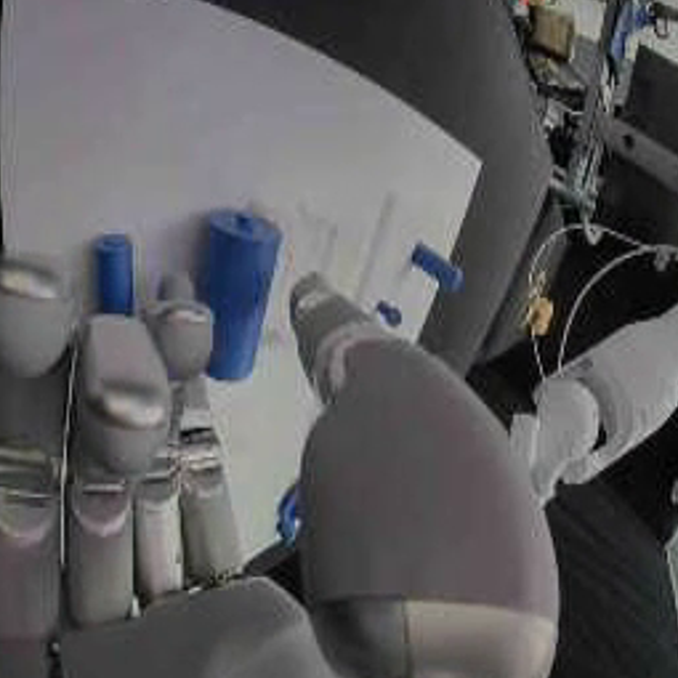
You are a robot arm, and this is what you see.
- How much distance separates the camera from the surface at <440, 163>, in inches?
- about 11.0 in
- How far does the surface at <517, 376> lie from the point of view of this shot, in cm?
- about 274.5 cm
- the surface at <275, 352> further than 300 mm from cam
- no
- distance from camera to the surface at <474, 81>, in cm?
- about 27.7 cm
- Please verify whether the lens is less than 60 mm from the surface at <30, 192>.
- no
